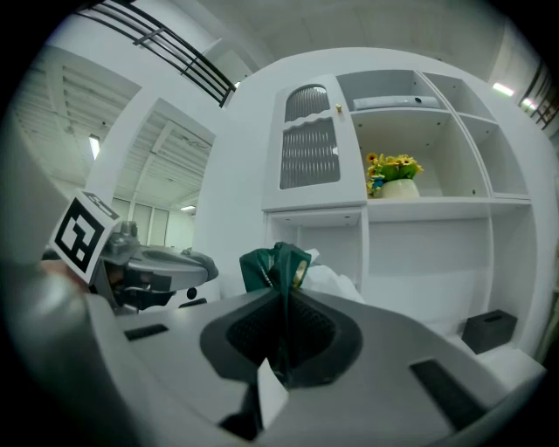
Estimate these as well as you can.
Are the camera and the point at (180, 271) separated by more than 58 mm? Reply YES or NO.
YES

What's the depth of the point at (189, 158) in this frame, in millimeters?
Depth: 2106 mm.

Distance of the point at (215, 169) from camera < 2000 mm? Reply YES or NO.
YES

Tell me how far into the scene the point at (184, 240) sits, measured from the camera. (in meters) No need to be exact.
The point at (184, 240) sits about 5.10 m away.

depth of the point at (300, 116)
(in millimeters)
It's about 413 mm away.

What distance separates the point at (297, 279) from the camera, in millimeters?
It's roughly 106 mm from the lens.

